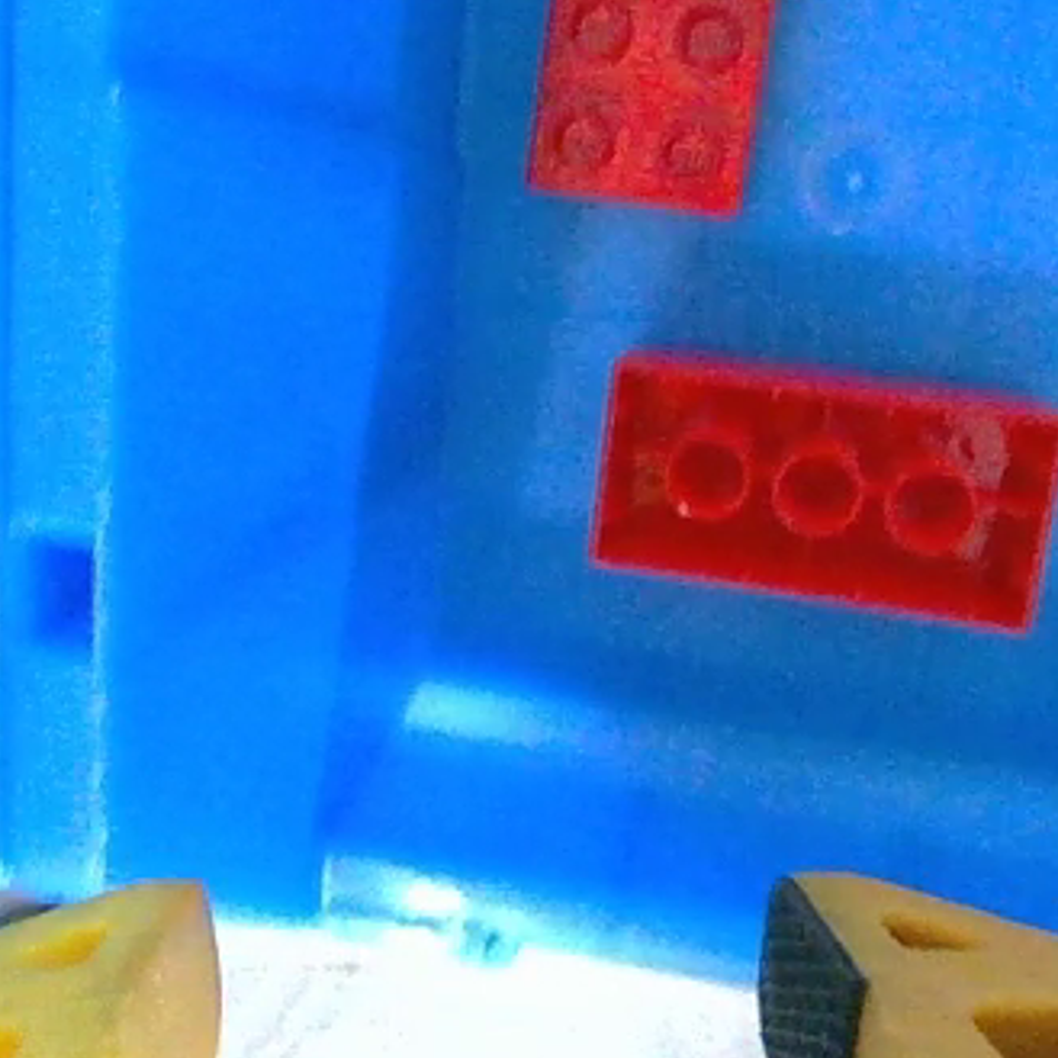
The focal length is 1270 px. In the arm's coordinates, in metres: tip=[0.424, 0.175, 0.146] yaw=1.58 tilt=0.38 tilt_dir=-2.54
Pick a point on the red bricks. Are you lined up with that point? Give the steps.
Red bricks: at (824, 490)
Where the gripper would land: (650, 571)
Gap right in the picture ≈ 0.027 m
Gap up in the picture ≈ 0.018 m
Picture right, in the arm's axes = (cos(yaw), sin(yaw)) = (cos(1.58), sin(1.58)) = (-0.009, 1.000)
Picture up, in the arm's axes = (-sin(yaw), cos(yaw)) = (-1.000, -0.009)
Move = gap right · picture right + gap up · picture up = 0.027 · (-0.009, 1.000) + 0.018 · (-1.000, -0.009) = (-0.018, 0.027) m
Target = tip + move = (0.424, 0.175) + (-0.018, 0.027) = (0.406, 0.202) m
Distance to move = √((-0.018)² + 0.027²) = 0.032 m
Lined up (within 0.02 m)? 0.032 ≥ 0.02, so no
